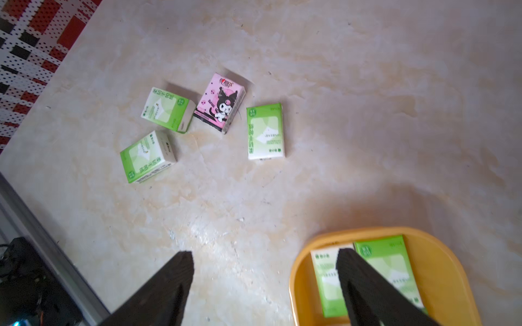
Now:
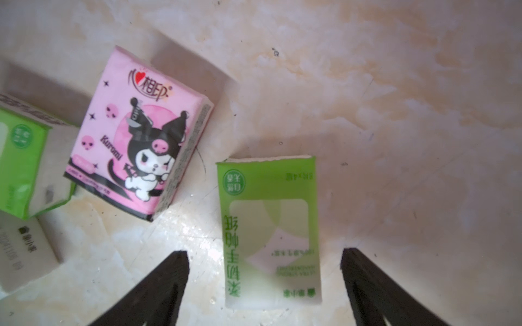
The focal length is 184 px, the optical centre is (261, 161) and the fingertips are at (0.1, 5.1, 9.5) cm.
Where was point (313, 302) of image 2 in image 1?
[280, 154]
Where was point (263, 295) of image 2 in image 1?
[261, 152]
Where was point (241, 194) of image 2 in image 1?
[254, 116]
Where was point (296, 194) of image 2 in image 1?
[273, 114]
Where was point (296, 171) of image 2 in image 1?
[274, 107]
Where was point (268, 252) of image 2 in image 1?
[263, 135]
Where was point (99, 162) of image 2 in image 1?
[206, 108]
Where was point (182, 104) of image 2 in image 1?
[236, 88]
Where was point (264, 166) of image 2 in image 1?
[263, 106]
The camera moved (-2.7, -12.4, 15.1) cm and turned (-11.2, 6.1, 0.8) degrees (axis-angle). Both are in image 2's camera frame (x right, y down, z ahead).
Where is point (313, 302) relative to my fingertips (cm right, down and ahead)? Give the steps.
Same point in image 1: (280, 154)
Lens distortion: small
With the camera's turn undone = (280, 154) rotated by (11.2, -6.1, -0.8) degrees = (260, 117)
Shift in y = 117 − 302 = -185 px
Pixels from centre = 117 − 161 = -44 px
Depth = (focal length × move down − pixels from centre × move ahead) ÷ shift = (184 × (-12.4) − (-44) × 15.1) ÷ (-185) = (-2281.6 − (-664.4)) ÷ (-185) = -1617.2 ÷ (-185) = 8.7 cm
Right of the camera ≈ 2.5 cm
Down from the camera ≈ 6.3 cm
From the fingertips = (right, down, depth) − fingertips = (2.5, 6.3, 8.7) − (0.1, 5.1, 9.5) = (2.4, 1.2, -0.8) cm
Between the fingers? maybe
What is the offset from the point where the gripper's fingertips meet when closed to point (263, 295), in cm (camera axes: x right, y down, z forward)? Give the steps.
Same point in image 1: (261, 152)
Lens distortion: small
With the camera's turn undone = (261, 152) rotated by (11.2, -6.1, -0.8) degrees = (241, 115)
Shift in y = 115 − 295 = -180 px
Pixels from centre = 115 − 161 = -46 px
Depth = (focal length × move down − pixels from centre × move ahead) ÷ shift = (184 × (-12.4) − (-46) × 15.1) ÷ (-180) = (-2281.6 − (-694.6)) ÷ (-180) = -1587 ÷ (-180) = 8.8 cm
Right of the camera ≈ 0.1 cm
Down from the camera ≈ 6.0 cm
From the fingertips = (right, down, depth) − fingertips = (0.1, 6.0, 8.8) − (0.1, 5.1, 9.5) = (0.0, 0.9, -0.7) cm
Between the fingers? yes
